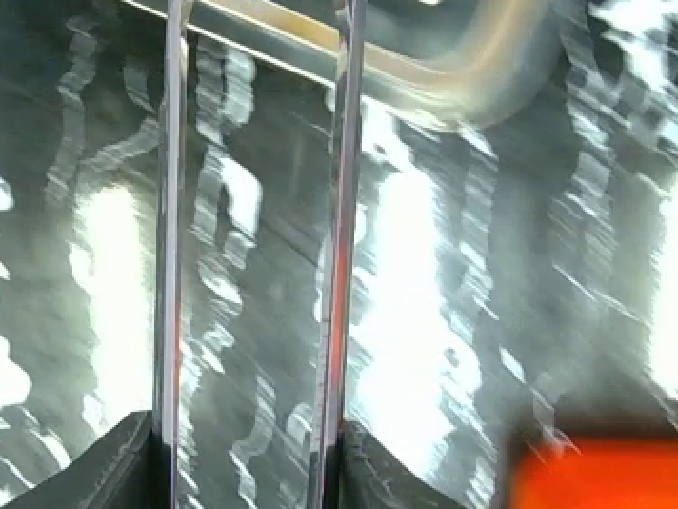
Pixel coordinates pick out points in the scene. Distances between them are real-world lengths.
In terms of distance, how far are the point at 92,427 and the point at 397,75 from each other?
191mm

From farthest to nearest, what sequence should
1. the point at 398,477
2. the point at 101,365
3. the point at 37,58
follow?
the point at 101,365
the point at 37,58
the point at 398,477

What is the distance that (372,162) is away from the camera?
0.298m

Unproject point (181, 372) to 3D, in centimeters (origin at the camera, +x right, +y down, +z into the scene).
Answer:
(-6.7, 5.0, 30.8)

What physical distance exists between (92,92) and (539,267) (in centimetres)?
19.1

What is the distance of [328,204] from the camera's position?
0.300 meters

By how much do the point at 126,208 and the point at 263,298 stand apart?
0.216ft

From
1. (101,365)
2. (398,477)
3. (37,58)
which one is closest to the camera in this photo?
(398,477)

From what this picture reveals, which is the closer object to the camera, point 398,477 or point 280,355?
point 398,477

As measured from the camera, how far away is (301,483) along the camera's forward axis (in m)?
0.322

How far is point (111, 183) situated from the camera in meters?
0.291

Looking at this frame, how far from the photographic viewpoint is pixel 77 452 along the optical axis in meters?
0.310

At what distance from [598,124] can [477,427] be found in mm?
132

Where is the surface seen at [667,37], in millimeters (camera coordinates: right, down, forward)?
(121, -80, 300)

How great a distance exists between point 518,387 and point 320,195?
0.118m

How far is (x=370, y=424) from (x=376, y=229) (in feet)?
0.277

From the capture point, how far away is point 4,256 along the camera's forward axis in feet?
0.959

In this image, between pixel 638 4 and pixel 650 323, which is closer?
pixel 638 4

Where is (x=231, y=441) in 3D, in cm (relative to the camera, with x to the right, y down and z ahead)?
(-4.7, 8.1, 31.6)

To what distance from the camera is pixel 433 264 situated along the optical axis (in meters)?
0.309

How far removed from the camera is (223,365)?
1.014ft

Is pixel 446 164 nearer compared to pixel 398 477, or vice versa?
pixel 398 477

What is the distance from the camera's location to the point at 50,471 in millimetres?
311
